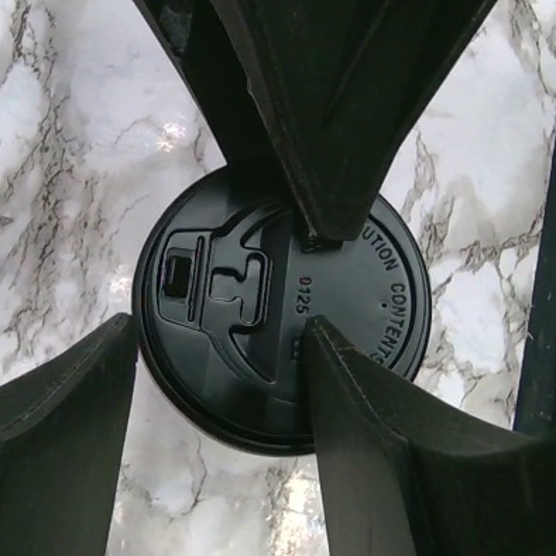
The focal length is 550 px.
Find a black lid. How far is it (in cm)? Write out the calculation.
Location: (232, 281)
Endpoints: (135, 284), (424, 349)
Apparent size = √((424 - 135)² + (349 - 284)²) = 296 px
Actual size ≈ 8.5 cm
Distance from the camera = focal length × actual size / apparent size = 550 × 8.5 / 296 = 15.8 cm
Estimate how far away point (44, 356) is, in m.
0.258
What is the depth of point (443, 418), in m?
0.081
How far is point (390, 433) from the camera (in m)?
0.074
